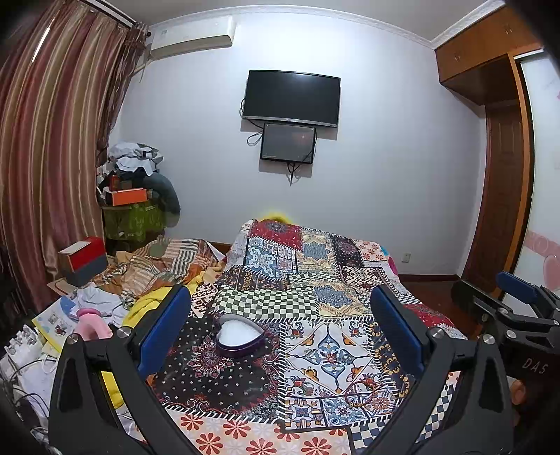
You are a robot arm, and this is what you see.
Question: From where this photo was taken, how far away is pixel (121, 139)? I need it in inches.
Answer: Estimated at 62.5 inches.

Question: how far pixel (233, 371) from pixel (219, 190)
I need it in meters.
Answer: 1.560 meters

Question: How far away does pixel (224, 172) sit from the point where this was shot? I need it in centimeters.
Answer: Roughly 166.8 centimeters.

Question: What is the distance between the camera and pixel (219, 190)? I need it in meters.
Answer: About 1.708 meters from the camera.

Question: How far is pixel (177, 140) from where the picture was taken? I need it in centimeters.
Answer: Estimated at 160.3 centimeters.

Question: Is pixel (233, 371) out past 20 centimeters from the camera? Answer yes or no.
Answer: Yes

